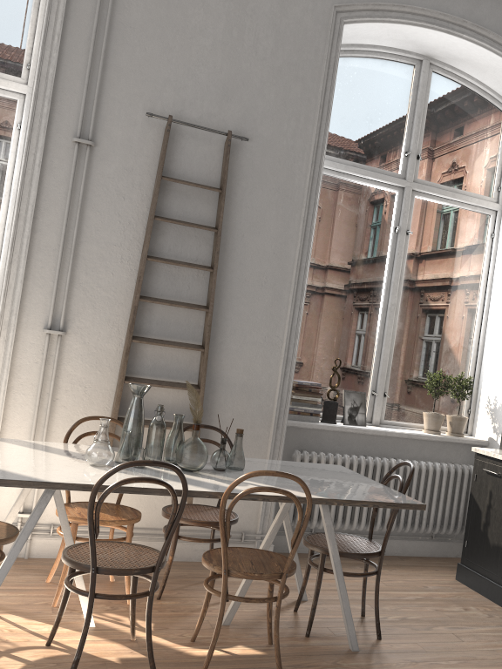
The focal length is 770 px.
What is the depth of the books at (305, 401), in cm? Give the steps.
Edge pixels: (290, 401), (320, 402)
Actual span ≈ 21.8 cm
Span in the image = √((320 − 290)² + (402 − 401)²) = 30 px
Distance = focal length × actual span / span in the image = 770 × 21.8 / 30 = 559.5 cm
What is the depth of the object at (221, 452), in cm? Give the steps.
Edge pixels: (229, 424), (220, 471)
Actual span ≈ 24.6 cm
Span in the image = √((229 − 220)² + (471 − 424)²) = 48 px
Distance = focal length × actual span / span in the image = 770 × 24.6 / 48 = 394.6 cm
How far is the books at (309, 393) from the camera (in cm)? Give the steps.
Edge pixels: (291, 393), (323, 391)
Actual span ≈ 23.5 cm
Span in the image = √((323 − 291)² + (393 − 391)²) = 32 px
Distance = focal length × actual span / span in the image = 770 × 23.5 / 32 = 565.5 cm
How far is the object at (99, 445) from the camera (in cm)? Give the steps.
Edge pixels: (109, 418), (89, 464)
Actual span ≈ 23.6 cm
Span in the image = √((109 − 89)² + (464 − 418)²) = 50 px
Distance = focal length × actual span / span in the image = 770 × 23.6 / 50 = 363.4 cm
